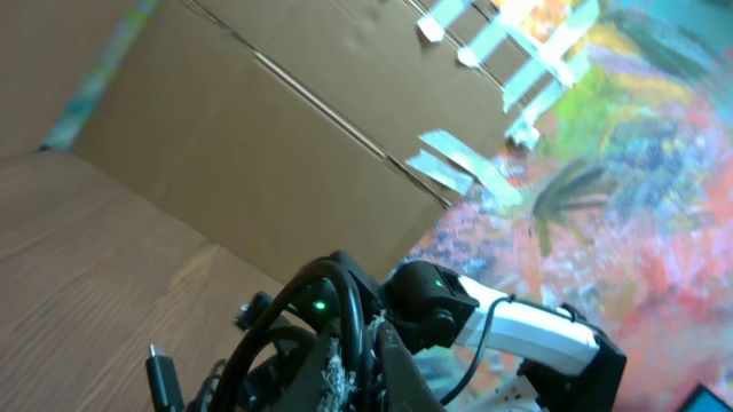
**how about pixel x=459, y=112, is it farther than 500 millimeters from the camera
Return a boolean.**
True

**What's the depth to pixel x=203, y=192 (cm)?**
About 90.5 centimeters

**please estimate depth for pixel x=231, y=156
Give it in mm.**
About 884 millimeters

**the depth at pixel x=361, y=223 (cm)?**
About 97.0 centimeters

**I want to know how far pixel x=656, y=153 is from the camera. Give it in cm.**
About 100.4 centimeters

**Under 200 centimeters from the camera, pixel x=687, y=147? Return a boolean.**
True

